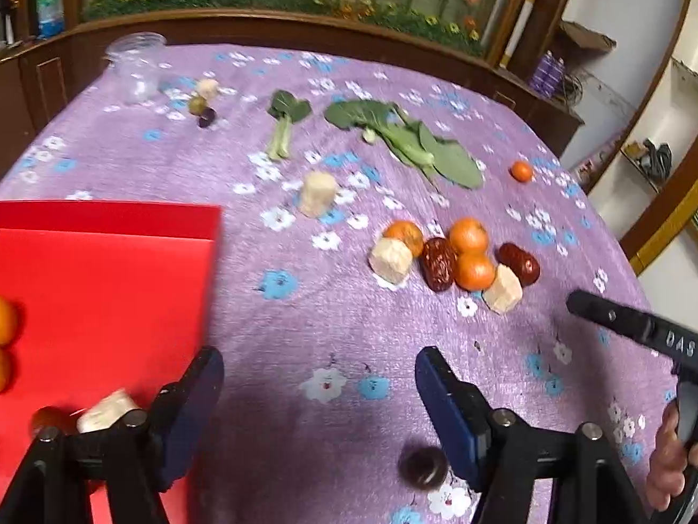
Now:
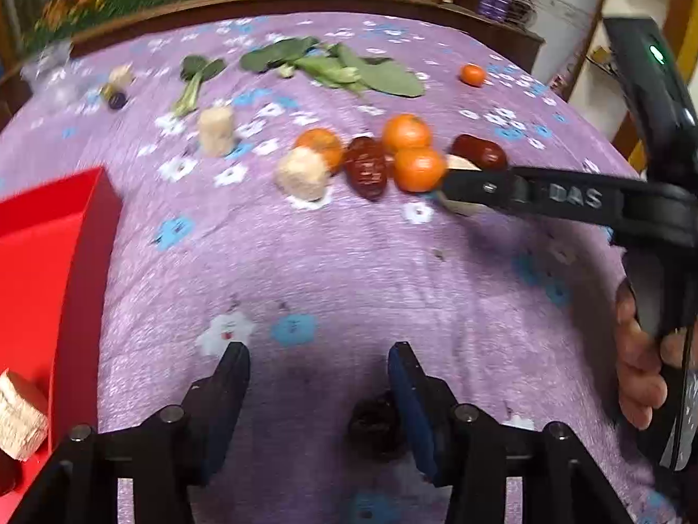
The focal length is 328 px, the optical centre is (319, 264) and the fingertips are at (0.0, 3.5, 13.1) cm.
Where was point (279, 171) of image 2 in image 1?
[374, 254]
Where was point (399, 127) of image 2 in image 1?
[465, 230]
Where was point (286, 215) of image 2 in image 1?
[372, 291]
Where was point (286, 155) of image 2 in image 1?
[379, 239]
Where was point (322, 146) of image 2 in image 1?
[410, 241]
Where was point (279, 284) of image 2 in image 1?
[365, 350]
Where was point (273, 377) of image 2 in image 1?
[355, 420]
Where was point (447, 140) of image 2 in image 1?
[495, 243]
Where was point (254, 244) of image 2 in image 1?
[347, 313]
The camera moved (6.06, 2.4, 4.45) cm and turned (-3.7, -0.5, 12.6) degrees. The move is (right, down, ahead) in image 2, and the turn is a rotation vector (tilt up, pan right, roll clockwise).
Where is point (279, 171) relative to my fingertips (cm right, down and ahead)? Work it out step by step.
Match in image 1: (374, 254)
Lens distortion: small
Without the rotation = (374, 254) rotated by (3.7, 0.5, -12.6) degrees = (371, 221)
Disparity in x = 371 - 279 = 92 px
Pixels from centre = 371 - 319 = 52 px
Depth = (focal length * move right - pixels from centre * move ahead) / disparity = (328 * 6.06 - 52 * 4.45) / 92 = (1987.68 - 231.4) / 92 = 1756.28 / 92 = 19.1 cm
Right of the camera ≈ -2.4 cm
Down from the camera ≈ -5.6 cm
From the fingertips = (right, down, depth) - fingertips = (-2.4, -5.6, 19.1) - (0.0, 3.5, 13.1) = (-2.4, -9.1, 6.0) cm
Would closing now pinch that exact spot? no
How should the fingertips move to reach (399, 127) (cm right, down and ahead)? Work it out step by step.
Match in image 1: (465, 230)
Lens distortion: too large to triangulate
Estimated depth ≈ 20.8 cm
Right of the camera ≈ 5.5 cm
Down from the camera ≈ -9.4 cm
From the fingertips = (right, down, depth) - fingertips = (5.5, -9.4, 20.8) - (0.0, 3.5, 13.1) = (5.5, -12.9, 7.7) cm
Would closing now pinch that exact spot? no
